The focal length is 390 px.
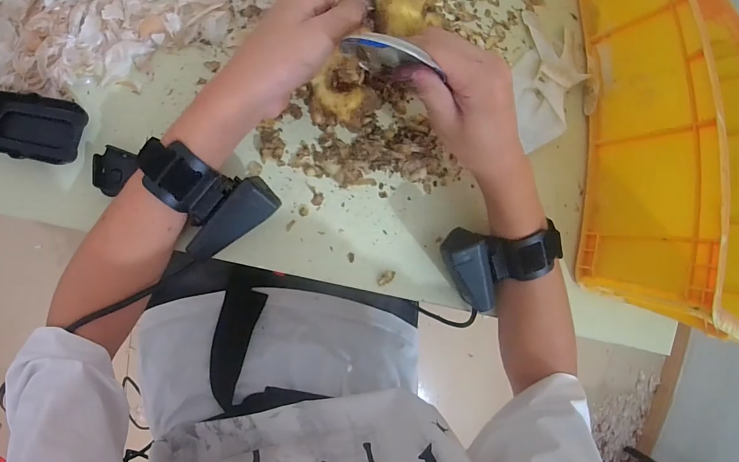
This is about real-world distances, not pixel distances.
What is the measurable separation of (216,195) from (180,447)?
0.27 m

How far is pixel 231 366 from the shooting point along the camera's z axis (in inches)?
14.41

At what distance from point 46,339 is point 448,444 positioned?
311mm

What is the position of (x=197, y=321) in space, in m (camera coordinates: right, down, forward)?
(-0.194, 0.101, 0.404)

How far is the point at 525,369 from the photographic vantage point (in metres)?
0.33

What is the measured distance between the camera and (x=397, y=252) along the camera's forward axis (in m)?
0.33

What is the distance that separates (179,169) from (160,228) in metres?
0.04

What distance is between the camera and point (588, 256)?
37.4 centimetres

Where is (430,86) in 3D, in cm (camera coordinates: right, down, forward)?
(3.9, -8.6, 22.3)

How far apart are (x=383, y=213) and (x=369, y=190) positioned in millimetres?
22

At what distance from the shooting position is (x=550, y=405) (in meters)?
0.28

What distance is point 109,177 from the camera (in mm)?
257

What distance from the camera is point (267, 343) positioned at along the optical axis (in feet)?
1.31

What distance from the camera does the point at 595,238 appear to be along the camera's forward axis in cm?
37.0

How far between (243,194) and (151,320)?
27.4 cm

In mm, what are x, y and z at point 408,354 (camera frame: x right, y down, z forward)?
(50, 148, 459)

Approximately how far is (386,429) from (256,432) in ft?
0.41

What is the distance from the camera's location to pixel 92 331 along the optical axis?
0.718ft
